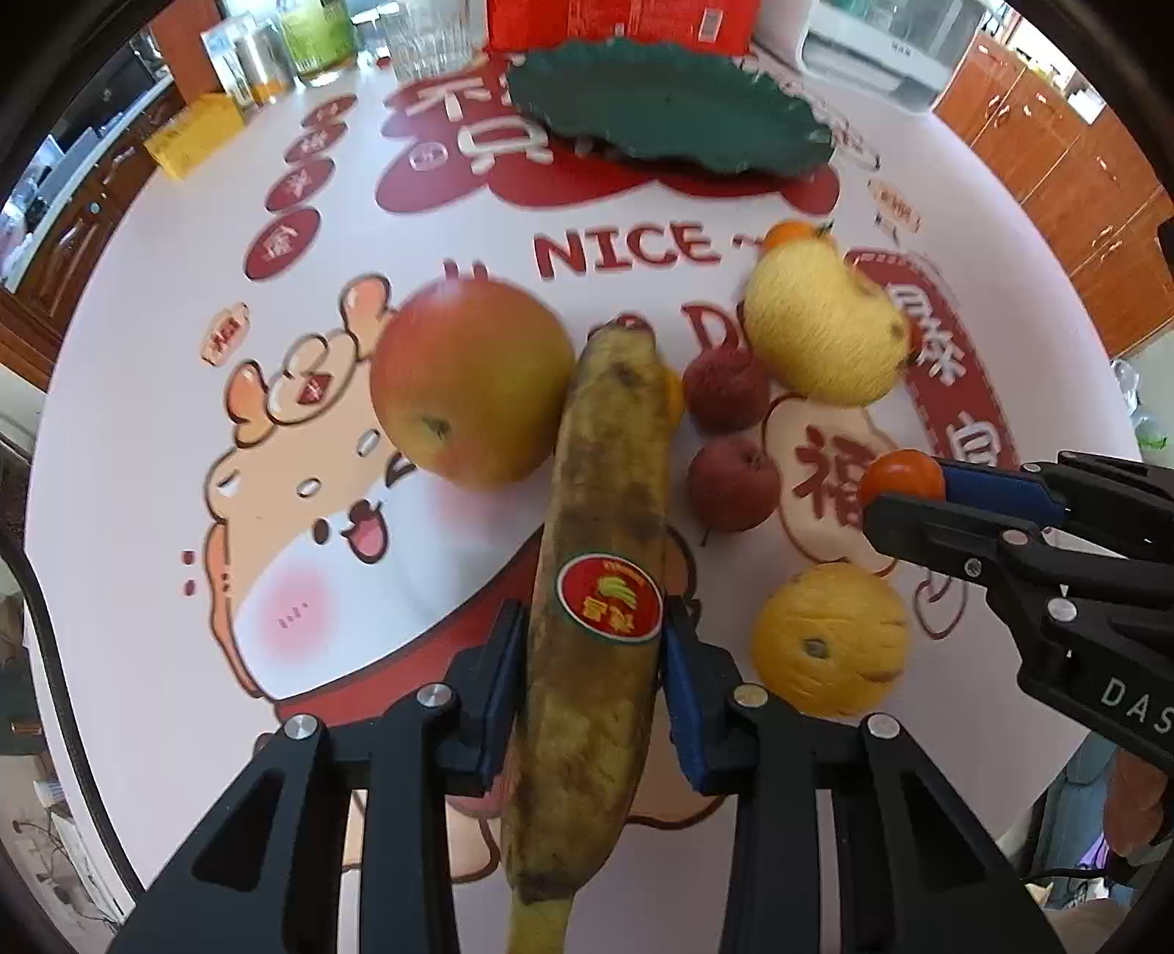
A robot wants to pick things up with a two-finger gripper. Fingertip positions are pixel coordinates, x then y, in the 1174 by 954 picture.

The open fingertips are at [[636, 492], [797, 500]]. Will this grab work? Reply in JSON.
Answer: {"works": true}

